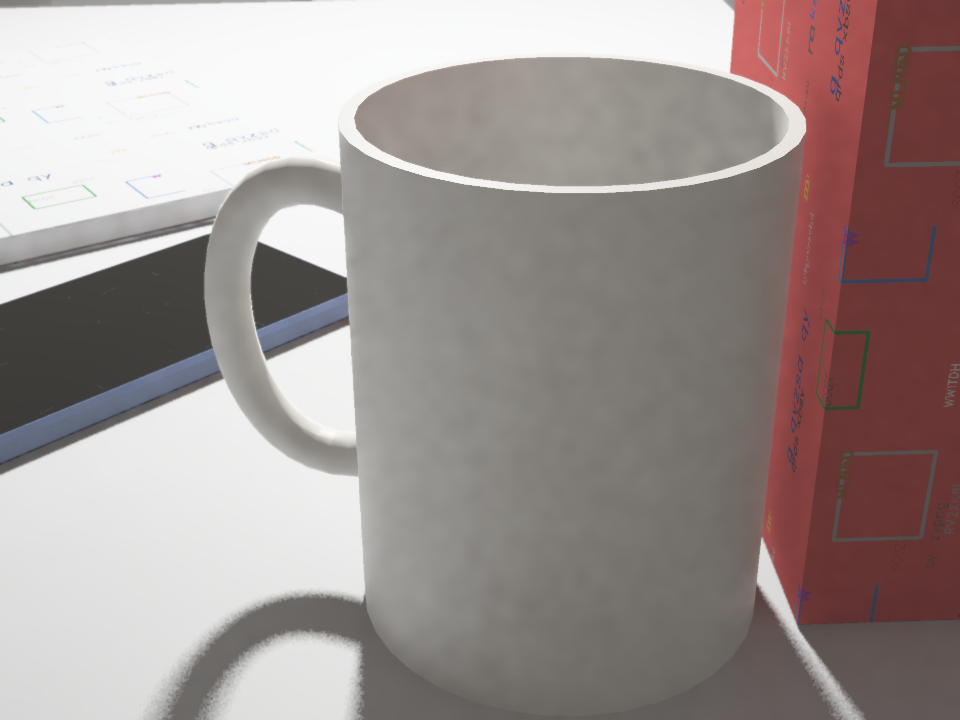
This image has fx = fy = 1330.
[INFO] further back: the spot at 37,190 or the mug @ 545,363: spot at 37,190
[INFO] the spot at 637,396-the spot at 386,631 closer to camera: spot at 637,396
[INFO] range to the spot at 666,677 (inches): 10.3
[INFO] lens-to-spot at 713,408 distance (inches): 9.3
